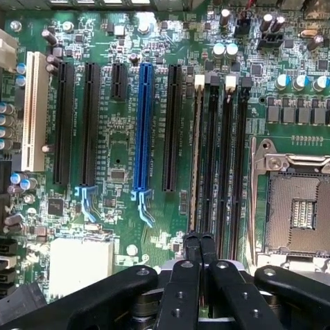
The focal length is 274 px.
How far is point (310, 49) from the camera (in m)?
0.19
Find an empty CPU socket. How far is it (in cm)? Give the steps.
Position in the image: (305, 204)
Edge pixels: (301, 254), (306, 174)
Span in pixels = √((306 - 301)² + (254 - 174)²) = 80 px
True span ≈ 5.6 cm
Depth = focal length · true span / span in pixels = 274 · 5.6 / 80 = 19.2 cm
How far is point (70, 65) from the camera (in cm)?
19.9
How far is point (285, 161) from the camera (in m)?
0.19
